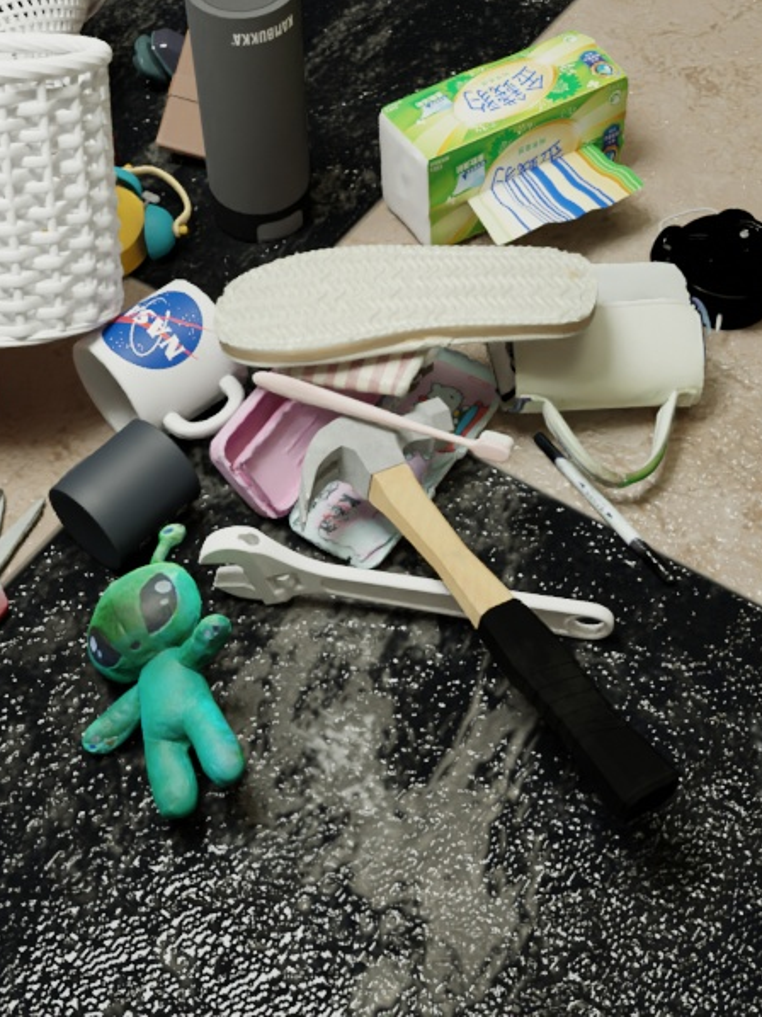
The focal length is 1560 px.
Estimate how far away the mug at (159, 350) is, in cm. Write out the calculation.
Opposite edges: (133, 303), (212, 437)
True size ≈ 11.1 cm
Size in pixels = √((212 - 133)² + (437 - 303)²) = 156 px
Depth = focal length · true size / size in pixels = 1560 · 11.1 / 156 = 111.0 cm
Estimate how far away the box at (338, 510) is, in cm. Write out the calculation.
Opposite edges: (465, 352), (317, 548)
True size ≈ 17.6 cm
Size in pixels = √((465 - 317)² + (548 - 352)²) = 246 px
Depth = focal length · true size / size in pixels = 1560 · 17.6 / 246 = 111.6 cm
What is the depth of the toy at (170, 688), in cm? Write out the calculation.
Opposite edges: (159, 530), (185, 815)
True size ≈ 18.1 cm
Size in pixels = √((185 - 159)² + (815 - 530)²) = 286 px
Depth = focal length · true size / size in pixels = 1560 · 18.1 / 286 = 98.7 cm
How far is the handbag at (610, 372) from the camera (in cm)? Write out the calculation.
Opposite edges: (515, 410), (681, 273)
True size ≈ 15.3 cm
Size in pixels = √((681 - 515)² + (410 - 273)²) = 215 px
Depth = focal length · true size / size in pixels = 1560 · 15.3 / 215 = 111.0 cm
